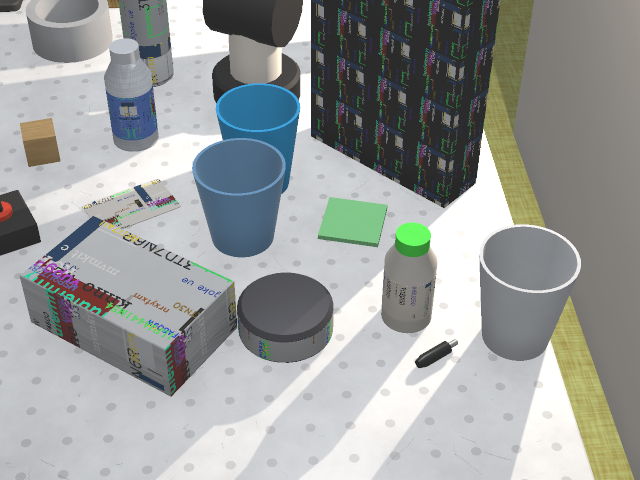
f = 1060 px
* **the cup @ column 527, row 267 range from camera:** 94.1cm
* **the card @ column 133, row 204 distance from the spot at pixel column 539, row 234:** 41.5cm
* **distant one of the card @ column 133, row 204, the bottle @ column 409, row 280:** the card
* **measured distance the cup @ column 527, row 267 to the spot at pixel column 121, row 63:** 46.1cm
